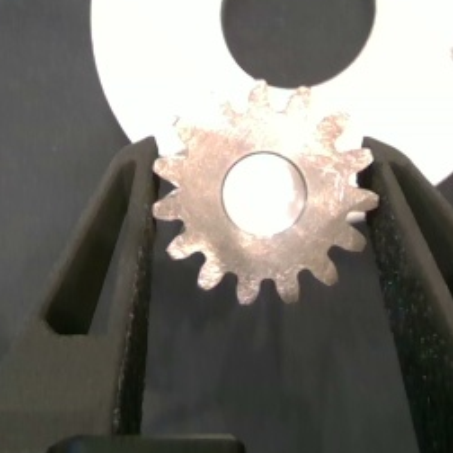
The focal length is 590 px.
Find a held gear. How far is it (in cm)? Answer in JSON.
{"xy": [263, 214], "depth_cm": 10.8}
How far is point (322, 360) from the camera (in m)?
0.20
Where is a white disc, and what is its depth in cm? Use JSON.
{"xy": [159, 20], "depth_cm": 19.3}
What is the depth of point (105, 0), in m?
0.20
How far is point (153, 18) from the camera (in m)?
0.19
